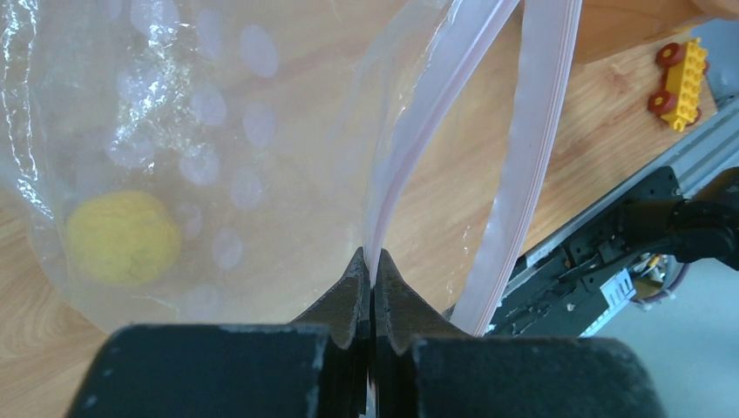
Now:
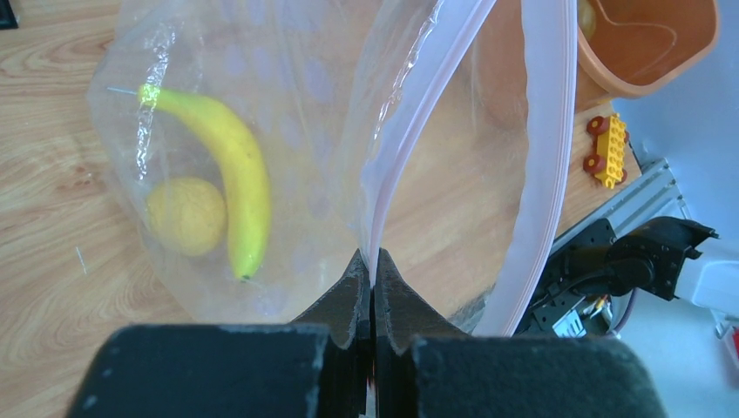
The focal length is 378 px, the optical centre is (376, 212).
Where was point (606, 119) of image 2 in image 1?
[683, 46]
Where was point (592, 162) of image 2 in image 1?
[659, 100]
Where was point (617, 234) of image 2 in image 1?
[681, 184]
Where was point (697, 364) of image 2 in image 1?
out of view
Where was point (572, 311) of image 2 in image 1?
[623, 270]
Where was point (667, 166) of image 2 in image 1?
out of view
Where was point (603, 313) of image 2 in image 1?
[652, 274]
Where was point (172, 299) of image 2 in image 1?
[193, 269]
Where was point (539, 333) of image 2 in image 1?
[585, 295]
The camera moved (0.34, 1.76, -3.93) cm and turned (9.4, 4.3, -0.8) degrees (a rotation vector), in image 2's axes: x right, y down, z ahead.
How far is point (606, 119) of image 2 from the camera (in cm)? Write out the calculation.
In image 1: (683, 46)
Lens distortion: small
Without the rotation = (683, 46) rotated by (-9.4, -4.3, 0.8) degrees = (626, 126)
Disparity in x = 626 - 606 = 20 px
Pixels from centre = 626 - 376 = 250 px
Depth = (focal length * move right - pixels from centre * move ahead) / disparity = (378 * 0.34 - 250 * (-3.93)) / 20 = (128.52 - (-982.5)) / 20 = 1111.02 / 20 = 55.6 cm
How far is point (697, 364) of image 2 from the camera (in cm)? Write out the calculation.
In image 1: out of view, so can't triangulate
Estimated depth ≈ 59.7 cm
